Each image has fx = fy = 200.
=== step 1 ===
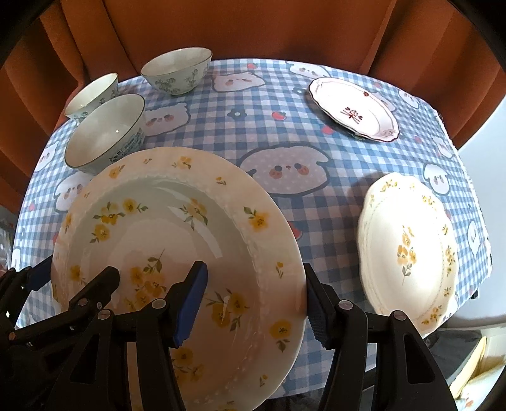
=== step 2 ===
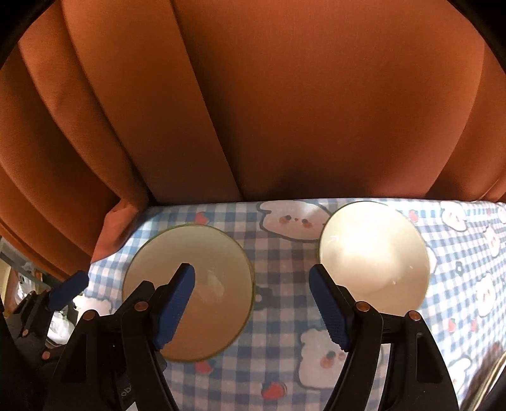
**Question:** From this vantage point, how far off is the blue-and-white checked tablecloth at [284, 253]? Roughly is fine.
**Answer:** 24 centimetres from the camera.

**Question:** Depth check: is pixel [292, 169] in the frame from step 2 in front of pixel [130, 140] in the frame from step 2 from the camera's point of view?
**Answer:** No.

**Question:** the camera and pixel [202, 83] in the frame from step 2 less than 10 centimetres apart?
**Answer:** No.

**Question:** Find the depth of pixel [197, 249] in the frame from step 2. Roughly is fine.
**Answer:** I'd estimate 19 centimetres.

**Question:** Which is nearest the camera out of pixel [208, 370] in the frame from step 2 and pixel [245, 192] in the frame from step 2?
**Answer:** It's pixel [208, 370] in the frame from step 2.

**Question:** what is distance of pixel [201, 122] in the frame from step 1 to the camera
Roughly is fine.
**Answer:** It's roughly 26 centimetres from the lens.

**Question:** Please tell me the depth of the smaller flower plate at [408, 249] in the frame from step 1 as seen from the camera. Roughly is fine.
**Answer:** The camera is 20 centimetres from the smaller flower plate at [408, 249] in the frame from step 1.

